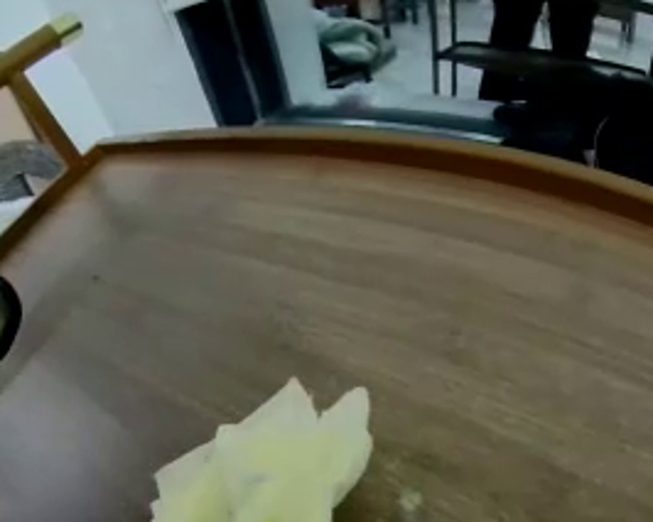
How far is the point at <150, 150> from me, looking through this camera?
A. 7.3 inches B. 12.3 inches
-> B
Tell me how far into the scene the point at <470, 349> sits, measured from the camera.
A. 5.2 inches B. 2.7 inches
-> A
Need the closer of the point at <266, 447> and the point at <224, 236> to the camera.
A. the point at <224, 236> B. the point at <266, 447>
-> B
Could you tell me how far apart the point at <278, 307> and the point at <416, 422> really are?
A. 5.2 inches B. 3.0 inches
-> B
how far away is the point at <197, 234> from the camera in this shot
A. 3.9 inches B. 8.4 inches
-> B
dist the point at <150, 150> to the point at <197, 234>?
A. 12.7 inches B. 1.3 inches C. 5.9 inches D. 2.8 inches
-> C
